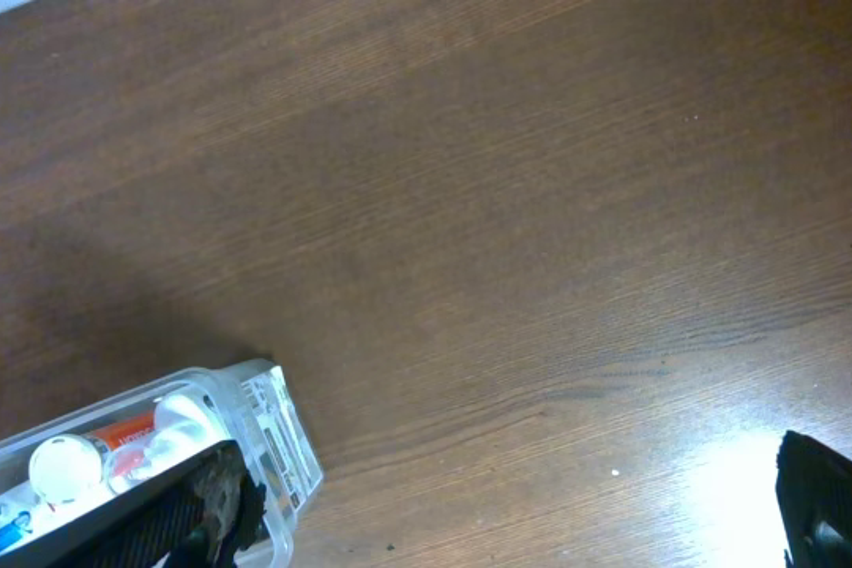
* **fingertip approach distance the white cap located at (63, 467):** 12cm
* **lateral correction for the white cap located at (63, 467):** left
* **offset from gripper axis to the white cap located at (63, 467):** left: 21cm / down: 12cm
